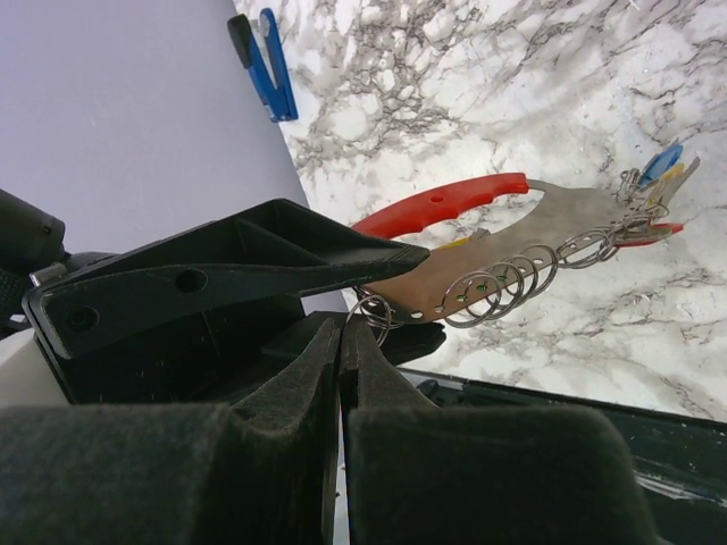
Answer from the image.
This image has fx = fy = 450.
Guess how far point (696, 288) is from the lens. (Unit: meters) Roughly 0.300 m
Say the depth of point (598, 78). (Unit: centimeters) Roughly 30.4 cm
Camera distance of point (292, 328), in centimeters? Roughly 20.2 cm
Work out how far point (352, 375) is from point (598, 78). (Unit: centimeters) Roughly 30.7 cm
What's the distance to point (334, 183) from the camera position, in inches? Roughly 25.3 in
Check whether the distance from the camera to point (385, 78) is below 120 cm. Yes
